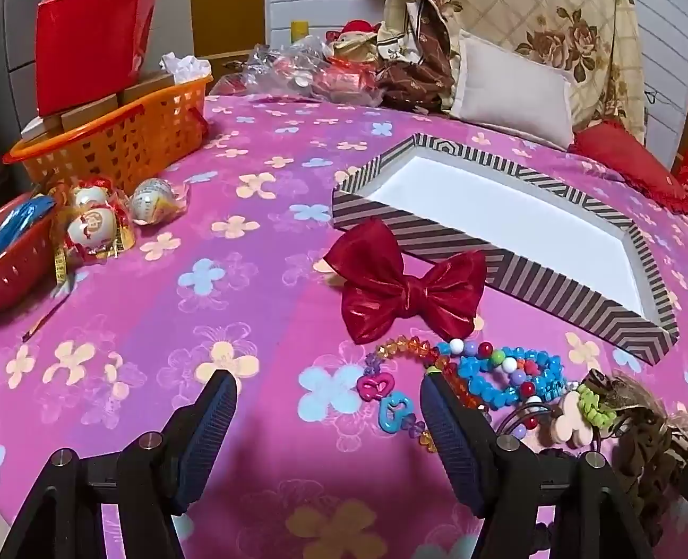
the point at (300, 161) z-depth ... 41.7 centimetres.
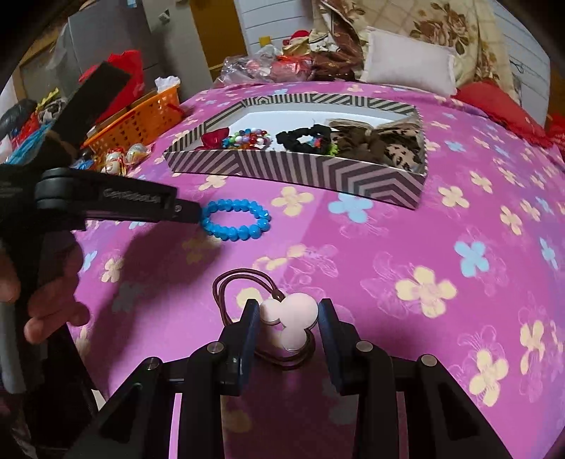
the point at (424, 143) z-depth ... 16.1 centimetres.
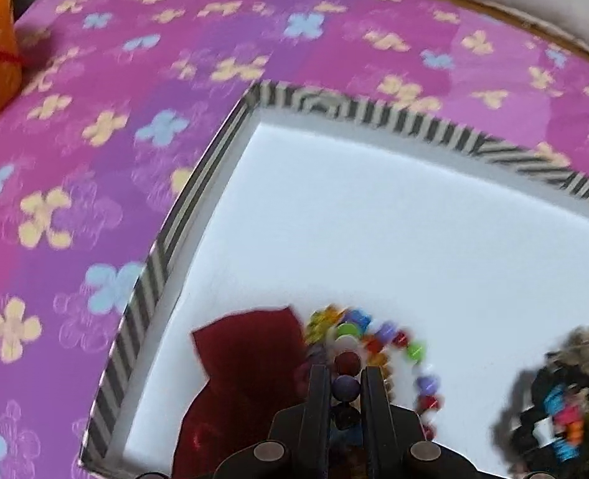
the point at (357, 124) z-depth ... 23.6 centimetres.
